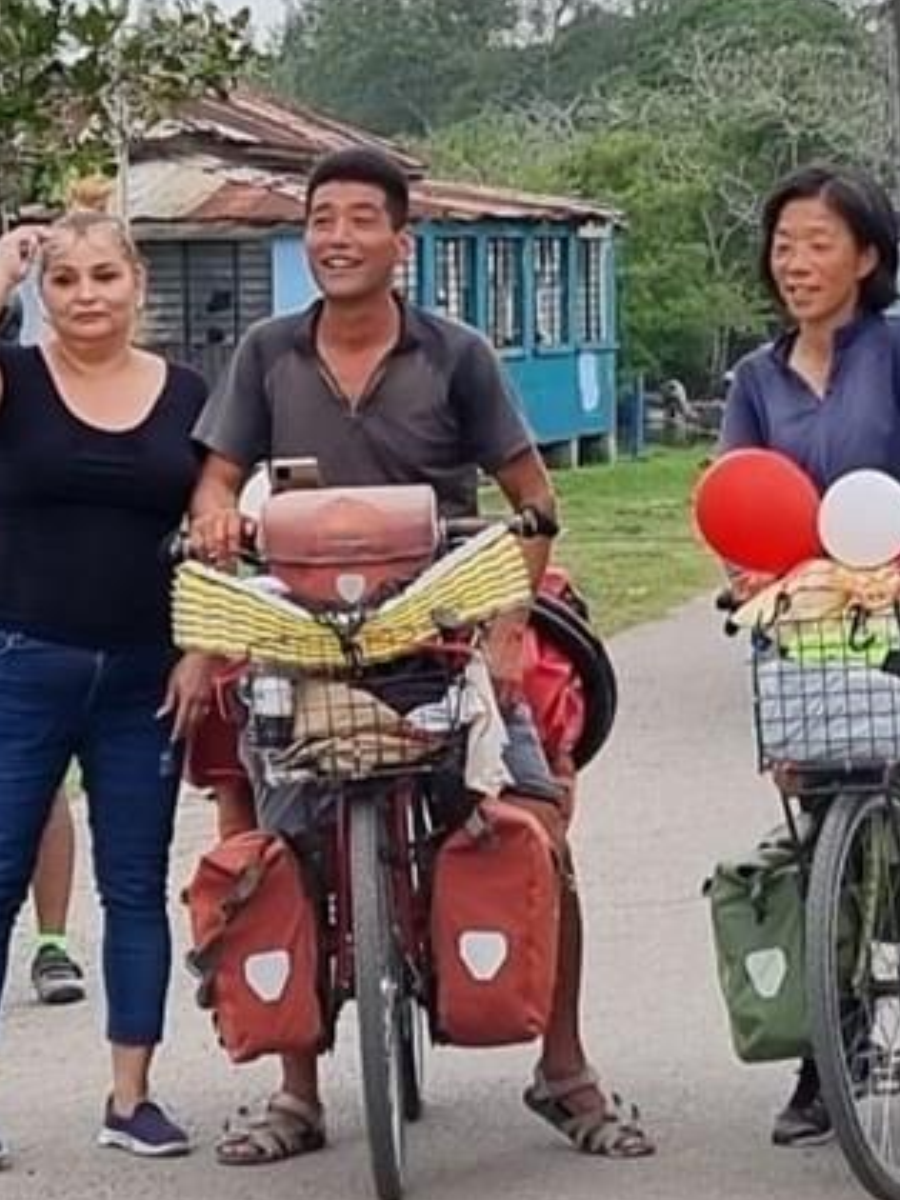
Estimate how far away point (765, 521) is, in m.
7.012
